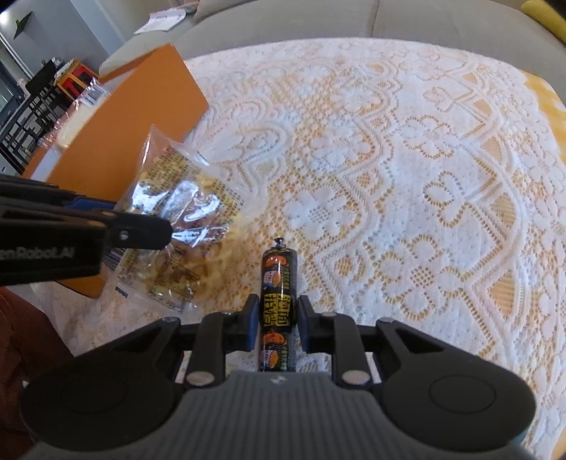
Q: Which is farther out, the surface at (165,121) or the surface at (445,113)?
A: The surface at (165,121).
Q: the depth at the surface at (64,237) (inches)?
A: 2.6 in.
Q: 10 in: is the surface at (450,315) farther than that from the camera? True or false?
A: False.
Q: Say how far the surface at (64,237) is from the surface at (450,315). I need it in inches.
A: 8.0 in.
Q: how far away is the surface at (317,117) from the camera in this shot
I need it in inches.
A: 10.2 in.
